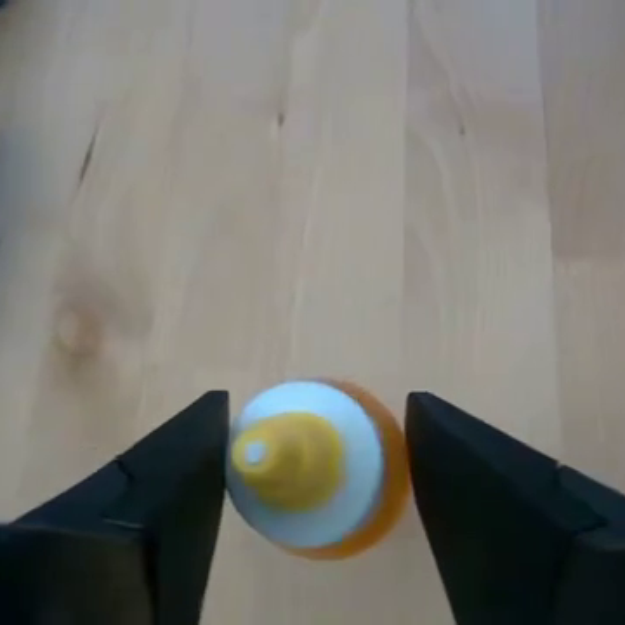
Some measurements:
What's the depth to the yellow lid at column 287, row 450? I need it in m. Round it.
0.08 meters.
